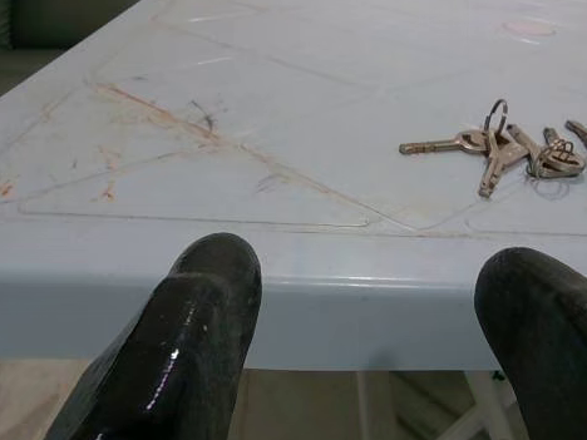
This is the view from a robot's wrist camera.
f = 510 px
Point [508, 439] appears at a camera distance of 537 millimeters.
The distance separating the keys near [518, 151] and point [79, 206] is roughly 204 millimeters.
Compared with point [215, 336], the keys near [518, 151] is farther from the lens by 177 millimeters.
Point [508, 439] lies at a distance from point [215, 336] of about 571 millimeters.
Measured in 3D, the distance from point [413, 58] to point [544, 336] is 358 millimeters.
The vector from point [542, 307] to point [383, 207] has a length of 138 millimeters.
